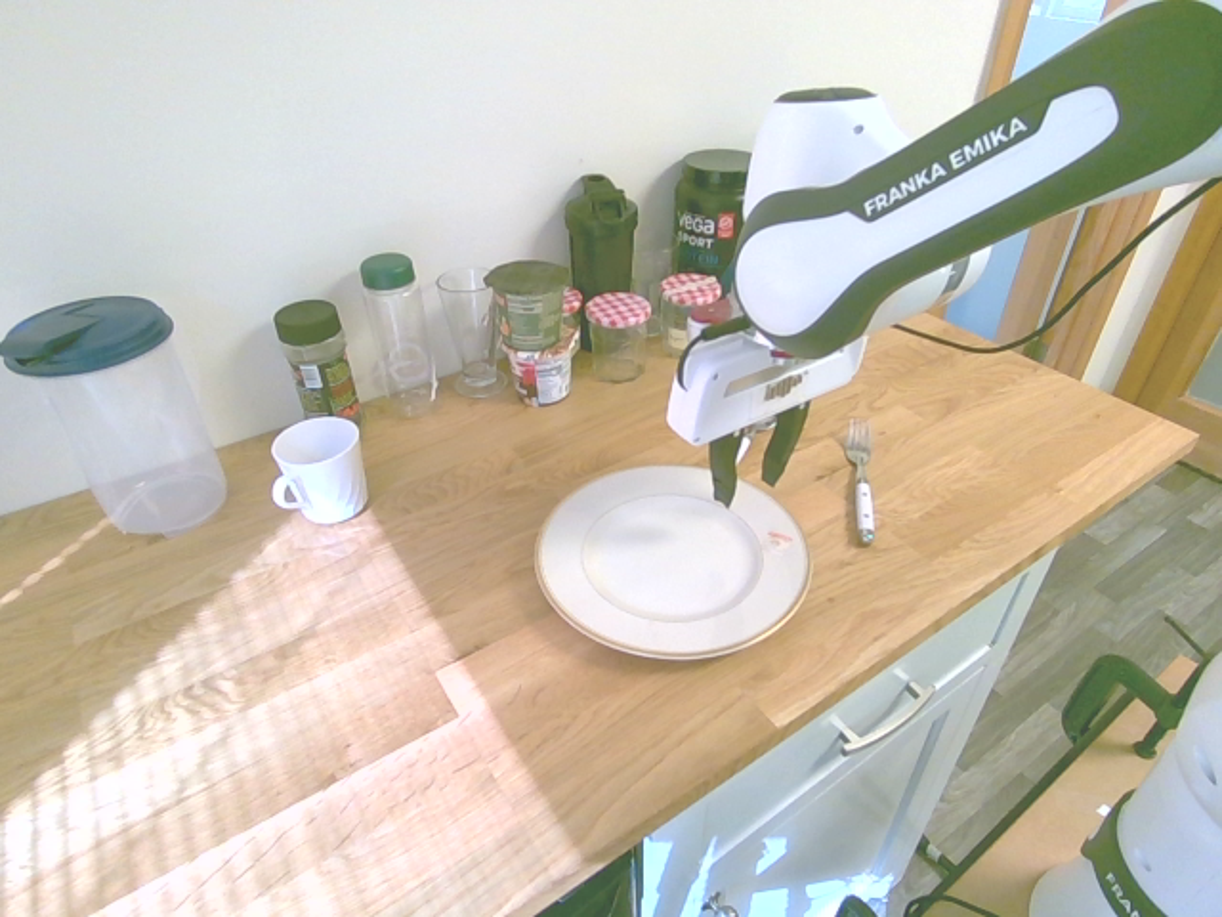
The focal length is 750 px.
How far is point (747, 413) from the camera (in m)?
0.615
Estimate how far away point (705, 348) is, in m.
0.566
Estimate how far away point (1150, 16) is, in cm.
28.8
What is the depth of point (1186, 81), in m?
0.284
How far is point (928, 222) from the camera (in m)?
0.364
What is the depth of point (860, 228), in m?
0.388
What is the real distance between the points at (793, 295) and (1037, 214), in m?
0.125
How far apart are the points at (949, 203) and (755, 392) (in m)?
0.264
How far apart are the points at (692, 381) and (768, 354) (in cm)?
6.9
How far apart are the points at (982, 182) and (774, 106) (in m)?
0.202
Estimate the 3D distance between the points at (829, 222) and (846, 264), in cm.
2.4
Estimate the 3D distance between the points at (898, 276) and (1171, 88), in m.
0.128
